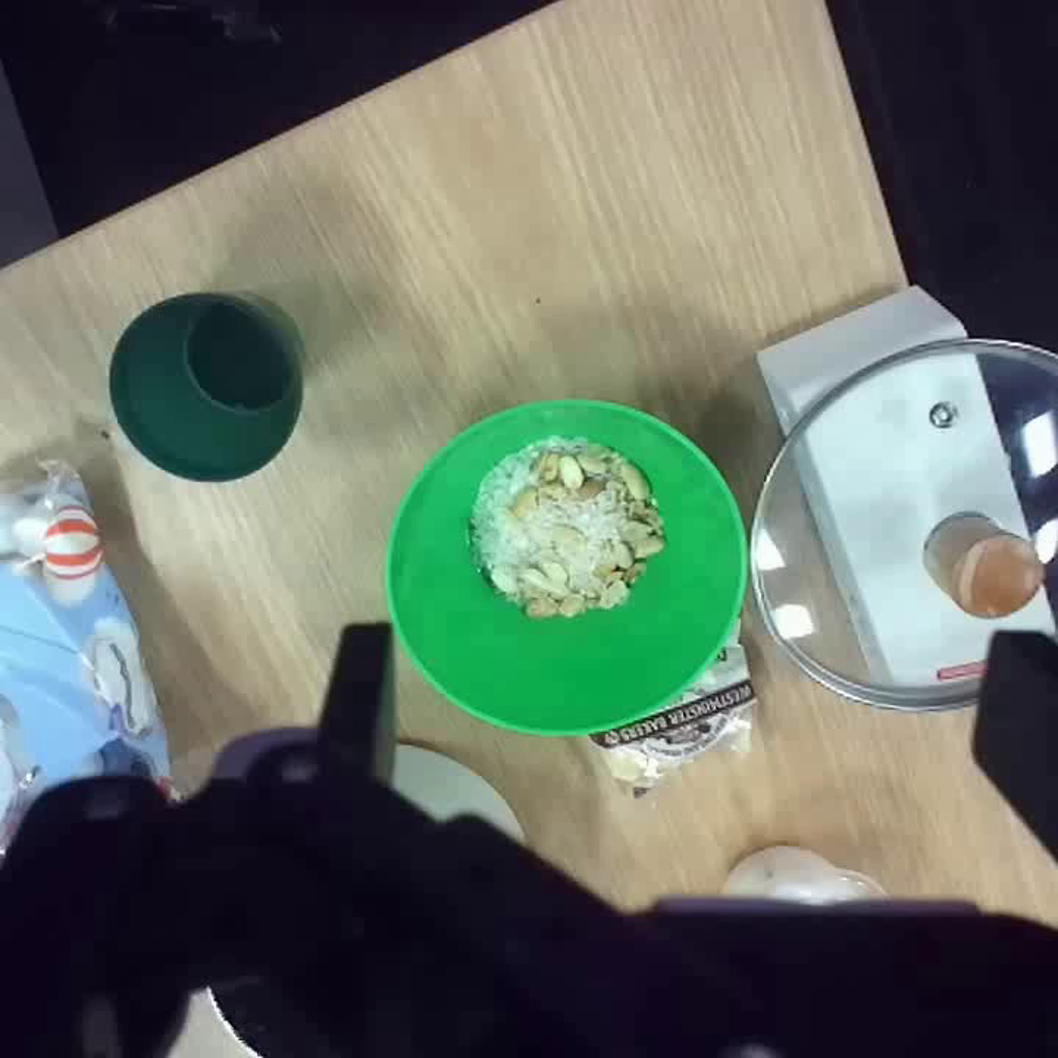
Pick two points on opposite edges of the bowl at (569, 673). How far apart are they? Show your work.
Physical size ≈ 16.0 cm
Edges: (387, 567), (747, 567)
Size in the image = 747 − 387 = 360 px
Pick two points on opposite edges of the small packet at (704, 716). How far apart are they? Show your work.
Physical size ≈ 8.5 cm
Edges: (619, 779), (751, 683)
Size in the image = √((751 − 619)² + (779 − 683)²) = 163 px
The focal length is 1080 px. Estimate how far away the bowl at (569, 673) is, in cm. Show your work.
Distance from the camera = focal length × physical size ÷ size in the image = 1080 × 16.0 ÷ 360 = 48.0 cm
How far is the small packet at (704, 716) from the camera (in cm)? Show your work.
Distance from the camera = focal length × physical size ÷ size in the image = 1080 × 8.5 ÷ 163 = 56.3 cm
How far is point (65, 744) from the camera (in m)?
0.49
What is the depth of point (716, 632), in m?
0.48
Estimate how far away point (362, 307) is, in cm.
49.6
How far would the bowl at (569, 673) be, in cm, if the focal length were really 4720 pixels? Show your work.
Distance from the camera = focal length × physical size ÷ size in the image = 4720 × 16.0 ÷ 360 = 209.8 cm
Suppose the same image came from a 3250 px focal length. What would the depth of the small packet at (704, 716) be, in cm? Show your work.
Distance from the camera = focal length × physical size ÷ size in the image = 3250 × 8.5 ÷ 163 = 169.5 cm
